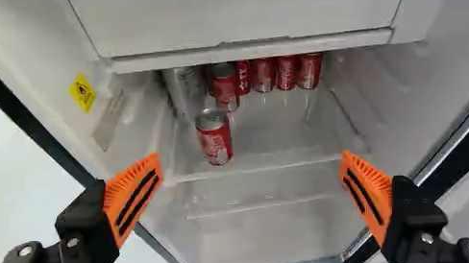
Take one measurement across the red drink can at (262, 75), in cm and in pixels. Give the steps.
True size ≈ 5.8 cm
Edges: (251, 75), (275, 75)
Size in the image = 275 - 251 = 24 px
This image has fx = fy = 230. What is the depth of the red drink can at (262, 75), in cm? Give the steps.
Depth = focal length · true size / size in the image = 230 · 5.8 / 24 = 55.6 cm
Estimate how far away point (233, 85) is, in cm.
49.1
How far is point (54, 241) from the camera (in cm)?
71.0
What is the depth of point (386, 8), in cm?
25.1
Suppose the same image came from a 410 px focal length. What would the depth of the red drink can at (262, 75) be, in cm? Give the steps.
Depth = focal length · true size / size in the image = 410 · 5.8 / 24 = 99.1 cm
